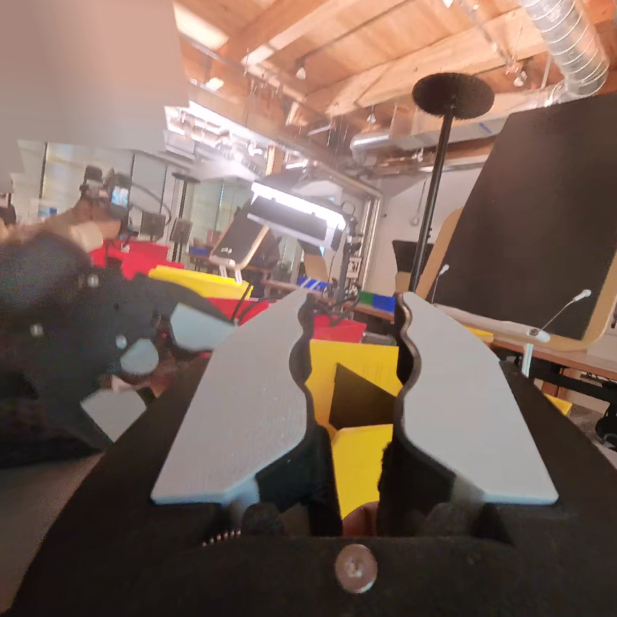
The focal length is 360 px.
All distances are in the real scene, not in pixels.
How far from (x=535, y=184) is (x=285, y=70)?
208.30 inches

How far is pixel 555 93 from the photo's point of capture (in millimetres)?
2785

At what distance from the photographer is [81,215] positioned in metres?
1.00

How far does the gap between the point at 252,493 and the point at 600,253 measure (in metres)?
0.61

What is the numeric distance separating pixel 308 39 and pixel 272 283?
2.84 metres

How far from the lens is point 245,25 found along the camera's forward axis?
4.29 meters

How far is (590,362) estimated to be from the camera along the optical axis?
146.3 centimetres

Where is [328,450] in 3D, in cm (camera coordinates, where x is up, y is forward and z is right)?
(-6.1, 15.1, 1.0)

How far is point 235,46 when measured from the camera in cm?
447.7

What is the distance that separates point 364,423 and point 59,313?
271mm

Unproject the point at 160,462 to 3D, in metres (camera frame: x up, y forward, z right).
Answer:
(-0.029, 0.071, -0.027)

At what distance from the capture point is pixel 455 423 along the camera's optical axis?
72 millimetres

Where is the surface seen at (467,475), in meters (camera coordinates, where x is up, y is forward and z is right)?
(-0.031, 0.062, 0.029)

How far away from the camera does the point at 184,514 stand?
0.06 metres

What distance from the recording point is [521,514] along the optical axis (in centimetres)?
5.5

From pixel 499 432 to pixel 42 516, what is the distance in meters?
0.28

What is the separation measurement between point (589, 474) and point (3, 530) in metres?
0.29

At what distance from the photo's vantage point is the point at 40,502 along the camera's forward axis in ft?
0.83
